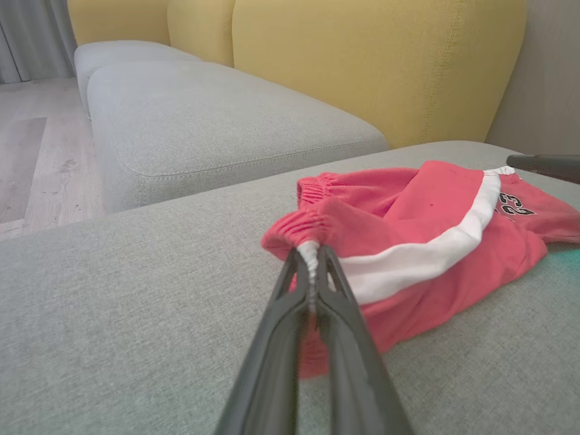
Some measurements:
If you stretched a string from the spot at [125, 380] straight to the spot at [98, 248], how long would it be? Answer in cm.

12.9

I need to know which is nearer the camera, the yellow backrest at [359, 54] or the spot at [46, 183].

yellow backrest at [359, 54]

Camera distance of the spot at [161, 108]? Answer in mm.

625

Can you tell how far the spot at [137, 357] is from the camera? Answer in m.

0.150

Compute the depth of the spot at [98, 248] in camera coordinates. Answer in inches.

9.2

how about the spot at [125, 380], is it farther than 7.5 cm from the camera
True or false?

True.

